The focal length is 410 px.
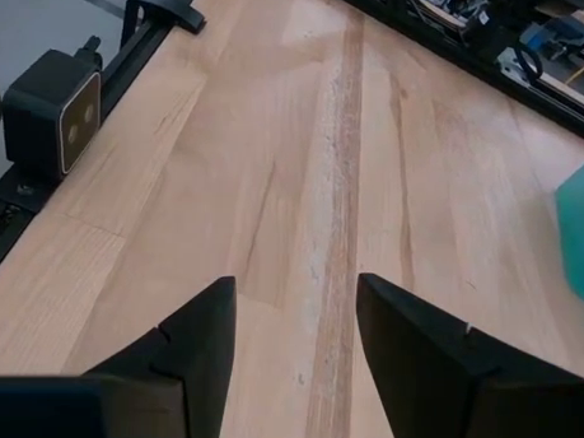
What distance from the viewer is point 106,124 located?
0.25m

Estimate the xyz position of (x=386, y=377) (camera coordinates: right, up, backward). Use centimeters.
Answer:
(2.0, -3.4, -8.9)

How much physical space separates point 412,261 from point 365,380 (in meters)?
0.11

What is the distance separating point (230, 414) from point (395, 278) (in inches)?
6.00

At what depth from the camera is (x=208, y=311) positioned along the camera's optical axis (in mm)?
80

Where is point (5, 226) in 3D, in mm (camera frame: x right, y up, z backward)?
(-140, -3, -189)

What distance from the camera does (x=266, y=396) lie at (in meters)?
0.20

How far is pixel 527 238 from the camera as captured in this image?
411 millimetres

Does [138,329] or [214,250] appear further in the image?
[214,250]

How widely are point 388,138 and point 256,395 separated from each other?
0.910ft

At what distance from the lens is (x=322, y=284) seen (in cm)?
26.0

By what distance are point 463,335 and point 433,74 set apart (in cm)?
52.9

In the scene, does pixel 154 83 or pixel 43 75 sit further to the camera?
pixel 154 83

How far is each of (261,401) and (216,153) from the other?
0.16 m

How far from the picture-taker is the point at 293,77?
383mm

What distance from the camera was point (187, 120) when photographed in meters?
0.29

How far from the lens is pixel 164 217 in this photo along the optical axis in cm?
23.2

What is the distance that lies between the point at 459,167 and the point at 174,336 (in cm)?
41.4

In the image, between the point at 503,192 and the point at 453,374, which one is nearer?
the point at 453,374

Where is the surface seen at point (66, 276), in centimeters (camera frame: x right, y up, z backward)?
(-10.8, -2.8, -18.7)

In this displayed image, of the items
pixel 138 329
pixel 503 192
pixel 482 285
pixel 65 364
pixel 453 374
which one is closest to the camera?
pixel 453 374

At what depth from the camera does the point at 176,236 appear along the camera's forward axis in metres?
0.23

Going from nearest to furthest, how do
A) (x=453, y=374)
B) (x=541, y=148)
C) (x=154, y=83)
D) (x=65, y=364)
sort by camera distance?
(x=453, y=374) → (x=65, y=364) → (x=154, y=83) → (x=541, y=148)
